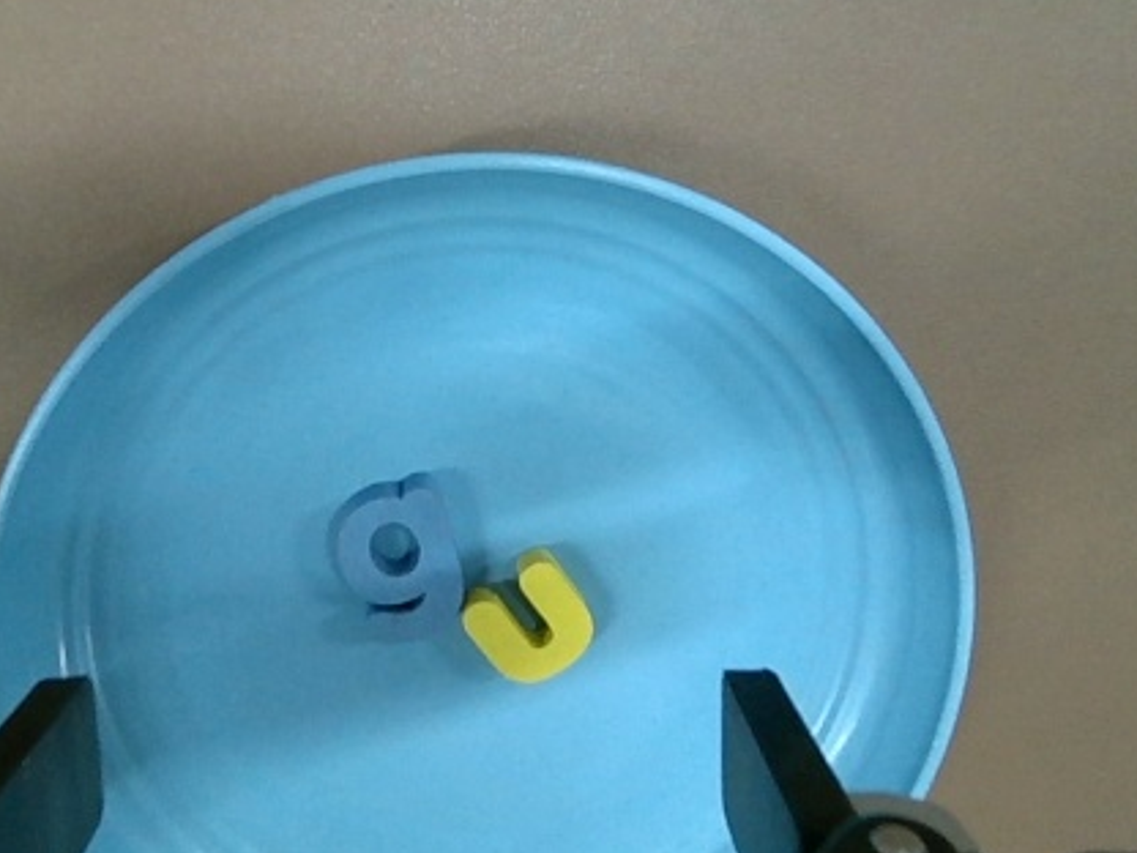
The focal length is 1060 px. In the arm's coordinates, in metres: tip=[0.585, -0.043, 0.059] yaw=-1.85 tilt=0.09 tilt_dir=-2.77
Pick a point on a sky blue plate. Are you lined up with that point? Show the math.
Sky blue plate: at (777, 384)
Spot straight below the gripper: (410, 552)
Offset right in the picture ≈ 0.076 m
Offset up in the picture ≈ 0.031 m
Picture right, in the arm's axes = (cos(yaw), sin(yaw)) = (cos(-1.85), sin(-1.85)) = (-0.276, -0.961)
Picture up, in the arm's axes = (-sin(yaw), cos(yaw)) = (0.961, -0.276)
Move = offset right * picture right + offset up * picture up = 0.076 * (-0.276, -0.961) + 0.031 * (0.961, -0.276) = (0.009, -0.082) m
New position = tip + move = (0.585, -0.043) + (0.009, -0.082) = (0.594, -0.125) m
Length of the move = sqrt(0.009^2 + (-0.082)^2) = 0.082 m
Lined up (within 0.02 m)? 0.082 >= 0.02, so no
